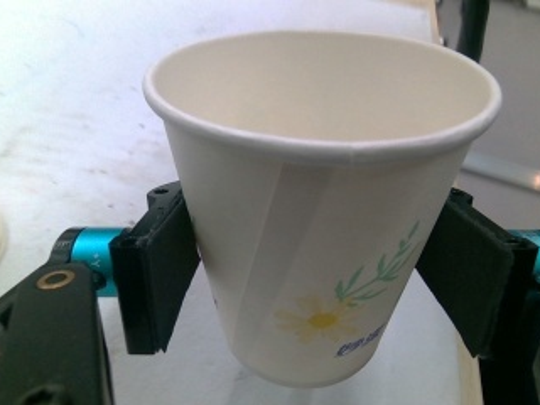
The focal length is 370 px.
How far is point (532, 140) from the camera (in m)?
1.249
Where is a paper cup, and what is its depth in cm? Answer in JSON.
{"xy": [324, 122], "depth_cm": 10.3}
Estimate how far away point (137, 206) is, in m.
0.199
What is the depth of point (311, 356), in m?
0.085
